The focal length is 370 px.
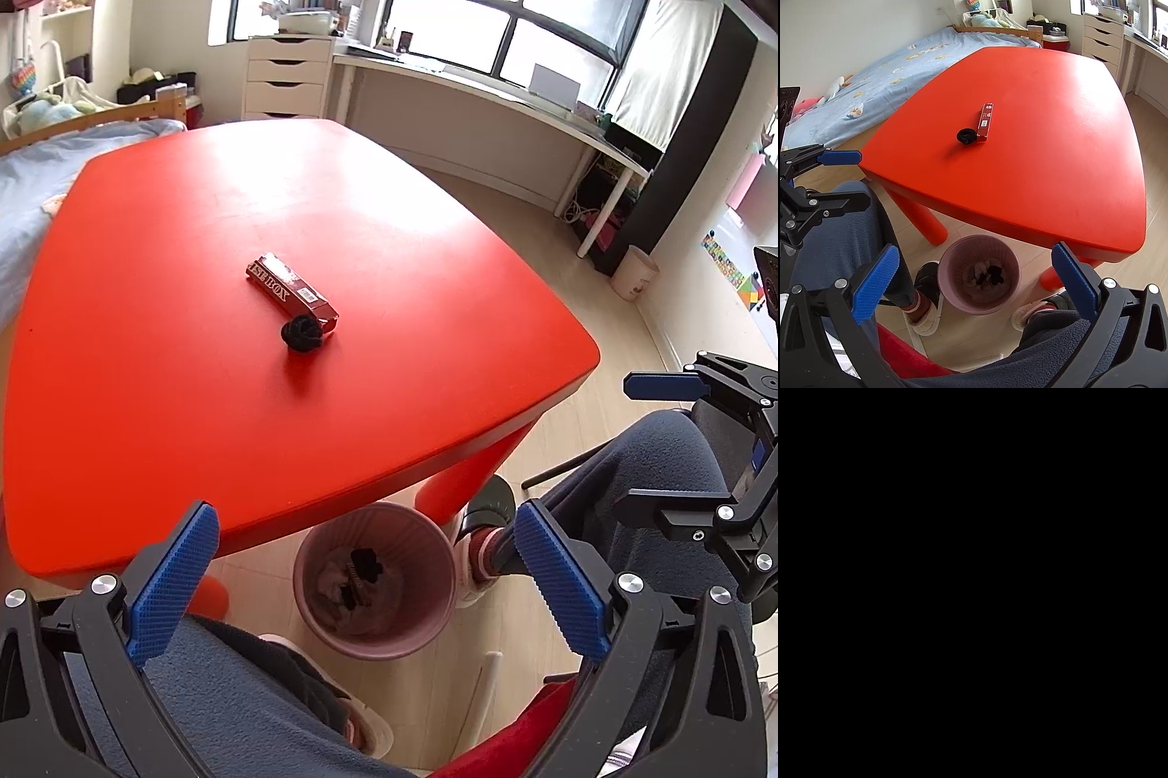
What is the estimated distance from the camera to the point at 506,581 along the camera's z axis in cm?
63.7

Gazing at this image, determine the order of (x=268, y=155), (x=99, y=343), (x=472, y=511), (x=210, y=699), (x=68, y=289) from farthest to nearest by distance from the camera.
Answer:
(x=472, y=511), (x=268, y=155), (x=68, y=289), (x=99, y=343), (x=210, y=699)

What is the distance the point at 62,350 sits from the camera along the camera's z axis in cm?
19.7

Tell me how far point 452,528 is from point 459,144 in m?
1.939

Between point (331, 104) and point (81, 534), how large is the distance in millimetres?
1643

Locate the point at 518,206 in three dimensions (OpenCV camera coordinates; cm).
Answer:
(73.9, -102.5, 180.9)

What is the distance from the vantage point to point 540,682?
51.6 cm

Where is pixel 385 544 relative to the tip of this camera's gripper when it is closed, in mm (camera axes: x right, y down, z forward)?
(4, 211, 433)

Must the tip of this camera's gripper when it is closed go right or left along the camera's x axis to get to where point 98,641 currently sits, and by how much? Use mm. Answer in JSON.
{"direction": "left", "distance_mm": 48}

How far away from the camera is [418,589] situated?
20.07 inches

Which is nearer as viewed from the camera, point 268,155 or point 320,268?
point 320,268

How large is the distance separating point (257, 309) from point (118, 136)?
0.904 meters

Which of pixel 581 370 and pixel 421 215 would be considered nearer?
pixel 581 370

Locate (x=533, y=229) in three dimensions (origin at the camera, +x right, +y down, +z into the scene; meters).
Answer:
(0.747, -0.819, 1.664)

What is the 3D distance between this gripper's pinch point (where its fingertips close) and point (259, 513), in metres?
0.079

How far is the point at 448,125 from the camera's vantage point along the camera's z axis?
63.40 inches

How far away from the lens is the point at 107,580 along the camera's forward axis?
0.192 ft

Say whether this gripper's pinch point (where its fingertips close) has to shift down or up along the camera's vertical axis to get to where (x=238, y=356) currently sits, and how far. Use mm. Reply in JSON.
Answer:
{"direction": "up", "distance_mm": 63}

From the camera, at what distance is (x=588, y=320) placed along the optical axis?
4.258 feet

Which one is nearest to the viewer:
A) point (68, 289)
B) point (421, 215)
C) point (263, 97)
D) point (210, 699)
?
point (210, 699)

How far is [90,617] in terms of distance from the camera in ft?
0.152

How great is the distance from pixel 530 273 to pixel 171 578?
0.418m

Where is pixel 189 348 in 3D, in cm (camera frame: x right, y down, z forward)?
(-13.6, -3.0, 22.6)

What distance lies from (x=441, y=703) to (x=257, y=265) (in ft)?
2.345

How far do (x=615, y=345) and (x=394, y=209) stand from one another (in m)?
1.229

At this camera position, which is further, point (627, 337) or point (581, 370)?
point (627, 337)

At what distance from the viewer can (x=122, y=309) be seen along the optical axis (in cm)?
23.1
